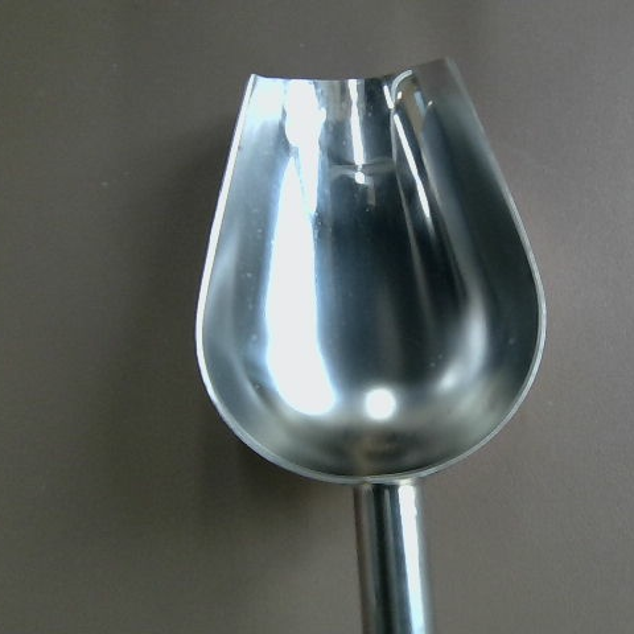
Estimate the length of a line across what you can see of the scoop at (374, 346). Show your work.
Real span ≈ 9.1 cm
Endpoints: (197, 346), (542, 346)
Span in pixels = 542 - 197 = 345 px
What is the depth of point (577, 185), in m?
0.218
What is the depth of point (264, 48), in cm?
22.9
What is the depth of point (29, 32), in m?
0.232
